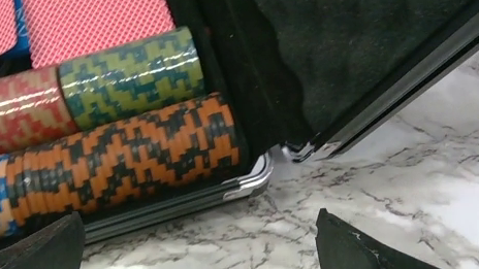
What depth would a depth sensor at the camera report for the black case located at 323,25? Report lengths in cm. Number only. 17.4
distance left right from fingers to the black case located at 323,25? Report lengths in cm. 5.3 to the right
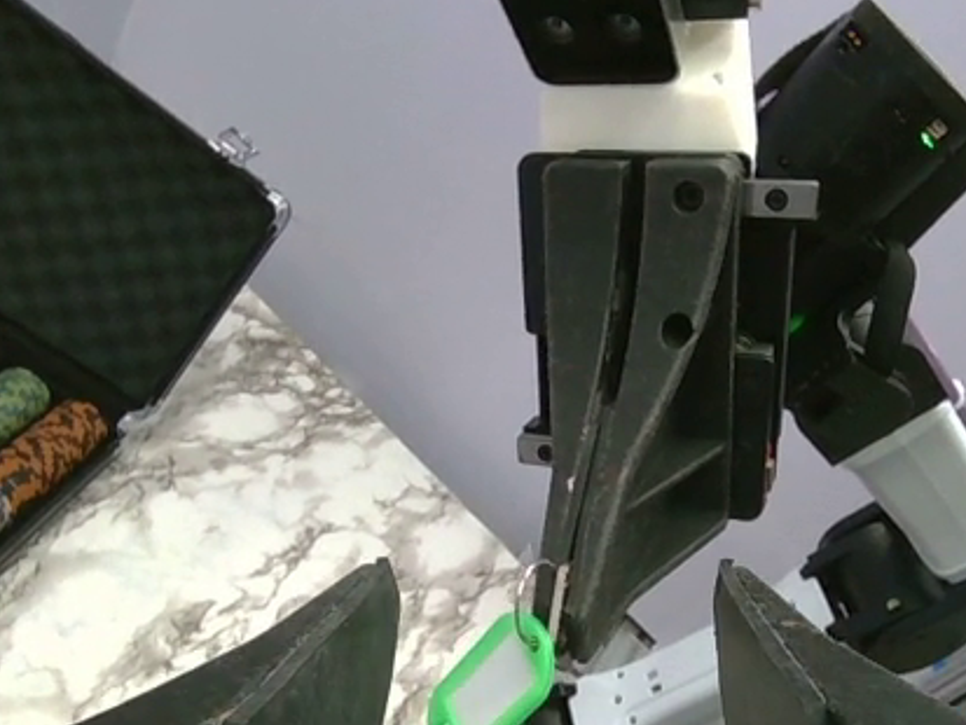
What depth would a depth sensor at the camera report for the green key located at 501,679? Report lengths in cm. Number only. 20.5
distance left right from fingers to the green key located at 501,679? Report lengths in cm. 1.4 to the left
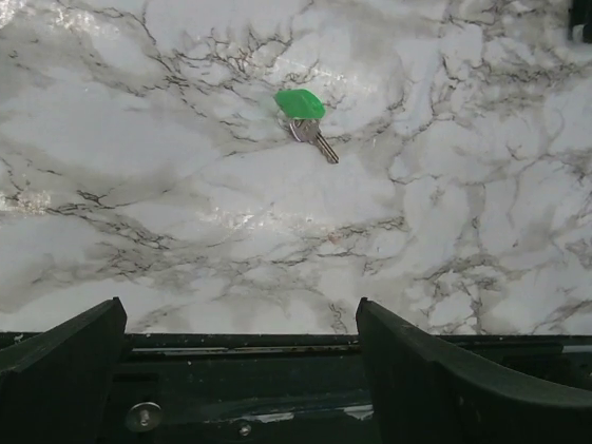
What depth would a depth sensor at the camera report for the green key? Report lengths in cm. Number only. 26.0
distance left right from fingers to the green key? Report lengths in cm. 3.4 to the right
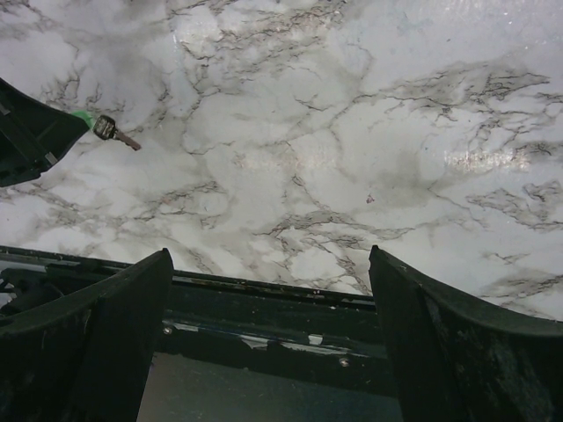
What depth would a depth sensor at the camera report for the key located at 104,129? Report lengths in cm. Number only. 36.2
distance left right from fingers to the key located at 104,129? Report lengths in cm. 18.2 to the left
